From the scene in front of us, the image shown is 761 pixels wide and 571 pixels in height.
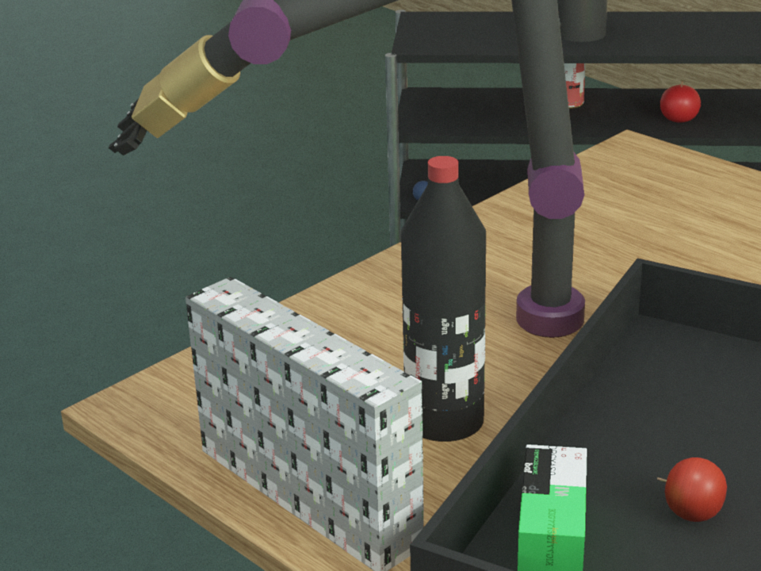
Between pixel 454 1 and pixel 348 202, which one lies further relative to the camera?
pixel 454 1

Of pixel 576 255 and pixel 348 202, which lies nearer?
pixel 576 255

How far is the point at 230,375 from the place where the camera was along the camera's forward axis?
1367mm

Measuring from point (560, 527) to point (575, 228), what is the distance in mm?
743

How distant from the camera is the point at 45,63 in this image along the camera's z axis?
471.0 cm

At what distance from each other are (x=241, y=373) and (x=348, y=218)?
7.436 ft

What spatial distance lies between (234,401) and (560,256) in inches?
18.08

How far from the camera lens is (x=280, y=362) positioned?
4.221 ft

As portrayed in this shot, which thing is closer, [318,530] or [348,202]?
[318,530]

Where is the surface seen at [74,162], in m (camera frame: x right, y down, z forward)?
(-0.890, -0.359, 3.967)

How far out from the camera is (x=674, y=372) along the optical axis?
157.7cm

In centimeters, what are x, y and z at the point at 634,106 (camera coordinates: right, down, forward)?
(47.9, -33.7, 256.7)

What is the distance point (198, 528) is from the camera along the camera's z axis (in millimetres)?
2505

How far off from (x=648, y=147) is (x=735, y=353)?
24.11 inches

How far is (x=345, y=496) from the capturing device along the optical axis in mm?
1287

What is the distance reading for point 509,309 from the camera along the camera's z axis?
5.635 feet

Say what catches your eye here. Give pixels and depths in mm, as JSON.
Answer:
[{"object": "bottle", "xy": [445, 304], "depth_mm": 1392}]

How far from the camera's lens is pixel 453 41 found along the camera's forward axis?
2.46m
